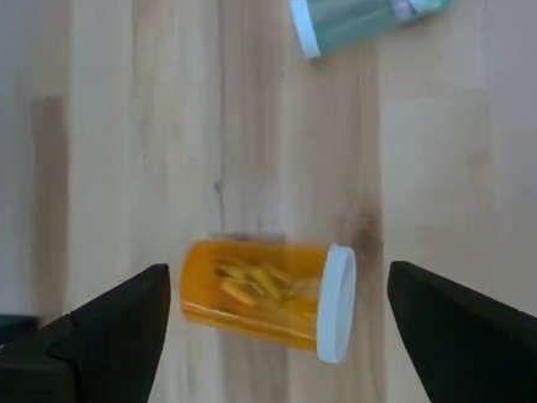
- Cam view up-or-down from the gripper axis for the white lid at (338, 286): down
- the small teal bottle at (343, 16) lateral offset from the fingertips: right: 3.3 centimeters
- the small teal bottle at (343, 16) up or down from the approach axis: up
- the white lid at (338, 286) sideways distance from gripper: right: 2.5 centimeters
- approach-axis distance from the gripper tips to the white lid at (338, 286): 3.2 centimeters
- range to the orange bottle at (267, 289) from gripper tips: 5.9 centimeters
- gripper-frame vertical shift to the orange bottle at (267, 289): down: 3.3 centimeters
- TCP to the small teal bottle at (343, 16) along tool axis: 9.3 centimeters
